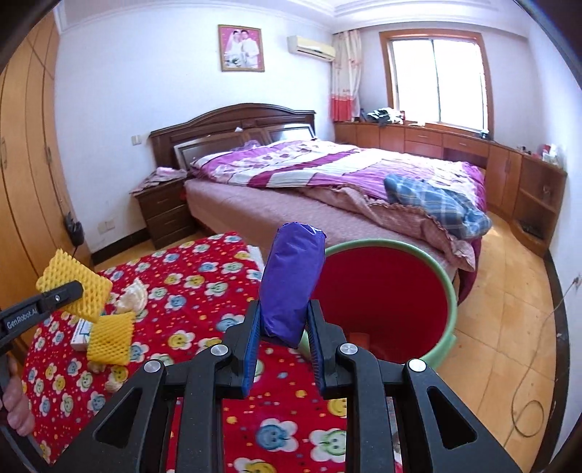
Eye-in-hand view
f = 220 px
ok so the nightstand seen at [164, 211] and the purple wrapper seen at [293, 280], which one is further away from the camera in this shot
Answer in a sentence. Comparing the purple wrapper seen at [293, 280] and the nightstand seen at [164, 211], the more distant object is the nightstand.
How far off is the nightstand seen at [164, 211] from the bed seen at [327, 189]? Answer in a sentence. Between the bed seen at [327, 189] and the nightstand seen at [164, 211], the distance is 139 cm.
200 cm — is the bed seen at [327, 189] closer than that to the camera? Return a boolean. true
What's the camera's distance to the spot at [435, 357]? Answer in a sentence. From the viewpoint of this photo, the spot at [435, 357] is 19 cm away.
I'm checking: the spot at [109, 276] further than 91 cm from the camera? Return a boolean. false
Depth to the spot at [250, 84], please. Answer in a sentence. From where the picture was taken, the spot at [250, 84] is about 199 cm away.
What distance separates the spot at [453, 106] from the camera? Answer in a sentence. Along the camera's viewing axis, the spot at [453, 106] is 190 cm out.
